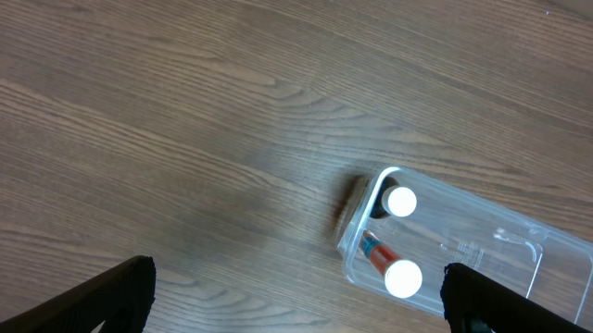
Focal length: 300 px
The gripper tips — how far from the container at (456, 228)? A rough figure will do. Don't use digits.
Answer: Forty centimetres.
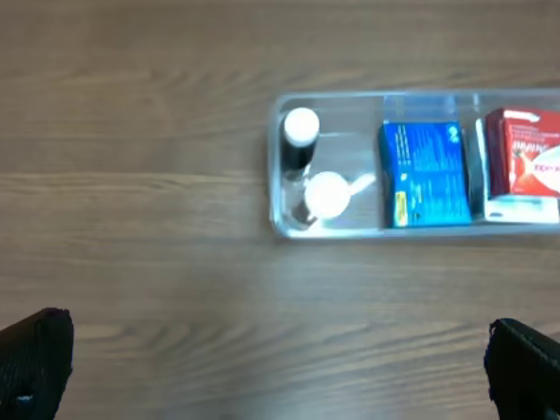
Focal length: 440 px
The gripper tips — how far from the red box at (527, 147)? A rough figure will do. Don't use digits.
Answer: Forty-one centimetres.
